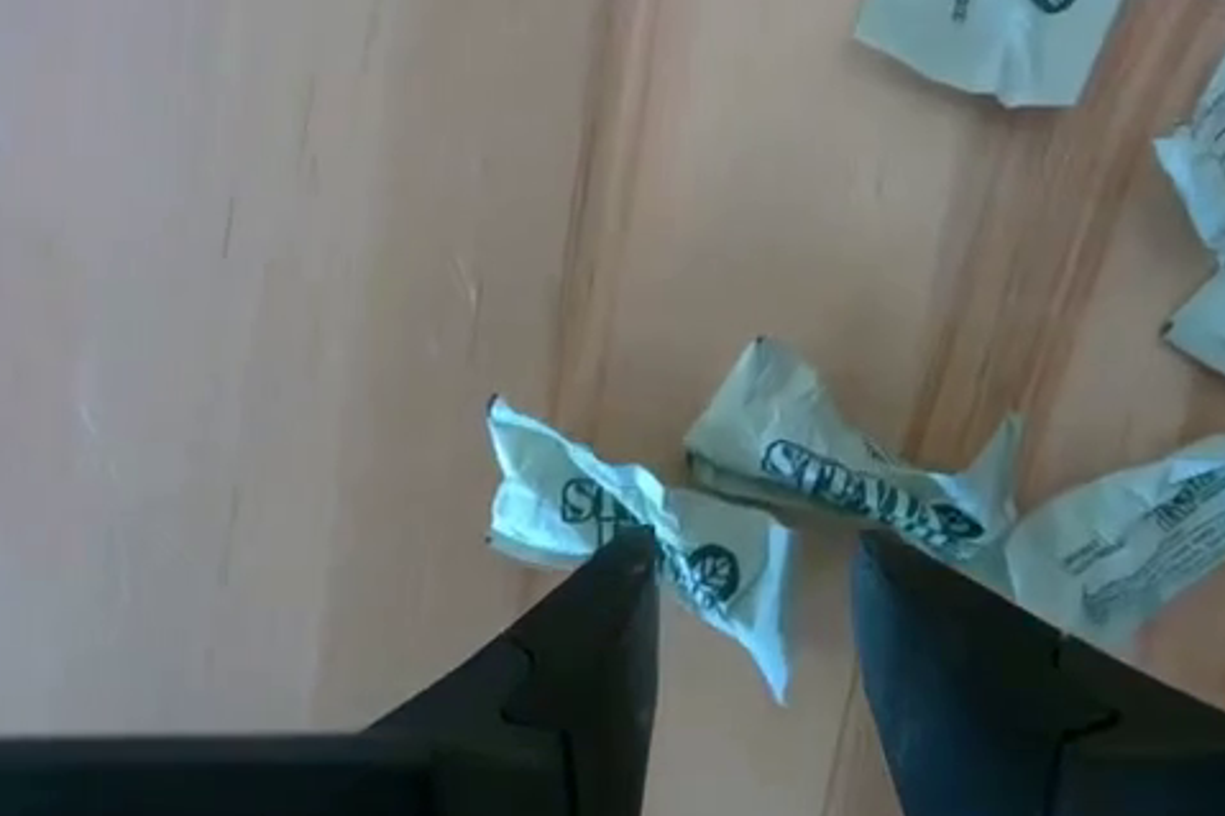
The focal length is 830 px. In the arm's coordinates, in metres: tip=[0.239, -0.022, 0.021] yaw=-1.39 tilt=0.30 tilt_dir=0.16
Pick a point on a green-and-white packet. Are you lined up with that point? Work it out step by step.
Green-and-white packet: pixel (773, 448)
Spot straight below the gripper: (753, 552)
Error right in the image ≈ 0.004 m
Error up in the image ≈ 0.014 m
Image right, in the arm's axes = (cos(yaw), sin(yaw)) = (cos(-1.39), sin(-1.39)) = (0.180, -0.984)
Image up, in the arm's axes = (-sin(yaw), cos(yaw)) = (0.984, 0.180)
Move = error right * image right + error up * image up = 0.004 * (0.180, -0.984) + 0.014 * (0.984, 0.180) = (0.014, -0.001) m
Target = tip + move = (0.239, -0.022) + (0.014, -0.001) = (0.253, -0.023) m
Distance to move = sqrt(0.014^2 + (-0.001)^2) = 0.014 m
Lined up (within 0.02 m)? 0.014 < 0.02, so yes
